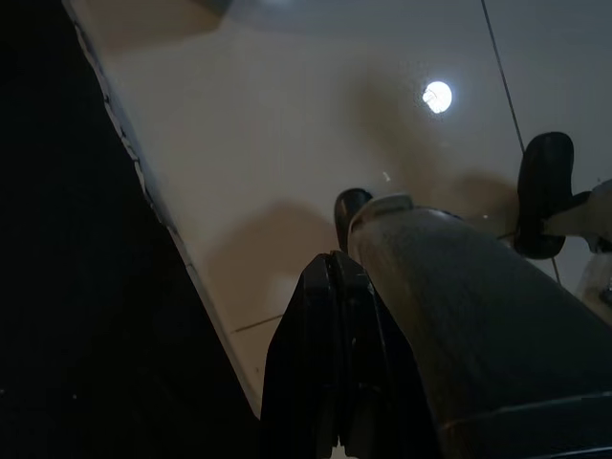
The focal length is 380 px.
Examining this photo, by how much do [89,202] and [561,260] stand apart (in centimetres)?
74.9

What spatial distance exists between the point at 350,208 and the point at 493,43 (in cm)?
32.3

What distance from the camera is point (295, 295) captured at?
88mm

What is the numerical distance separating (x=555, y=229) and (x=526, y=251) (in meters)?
0.069

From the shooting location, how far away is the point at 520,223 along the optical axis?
59.1cm

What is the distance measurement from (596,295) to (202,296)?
0.635 m

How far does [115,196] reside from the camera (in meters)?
0.573

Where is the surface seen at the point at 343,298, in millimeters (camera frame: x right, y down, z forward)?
(8, 15, 81)

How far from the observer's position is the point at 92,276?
59.4 cm

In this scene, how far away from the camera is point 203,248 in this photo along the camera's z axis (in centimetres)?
60.3

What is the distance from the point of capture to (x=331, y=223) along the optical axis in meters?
0.601

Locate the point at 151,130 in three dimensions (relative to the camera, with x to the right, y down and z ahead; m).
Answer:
(-0.230, -0.148, 0.566)

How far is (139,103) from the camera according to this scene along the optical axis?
1.834 feet

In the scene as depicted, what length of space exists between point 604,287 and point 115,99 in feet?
2.648

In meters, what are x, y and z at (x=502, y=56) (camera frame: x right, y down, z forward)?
(0.291, -0.256, 0.559)

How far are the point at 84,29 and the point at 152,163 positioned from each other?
0.679 feet

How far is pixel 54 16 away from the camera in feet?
1.743

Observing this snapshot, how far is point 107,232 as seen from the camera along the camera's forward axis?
582 millimetres

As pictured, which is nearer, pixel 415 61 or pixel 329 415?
pixel 329 415

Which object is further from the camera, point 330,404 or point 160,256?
point 160,256
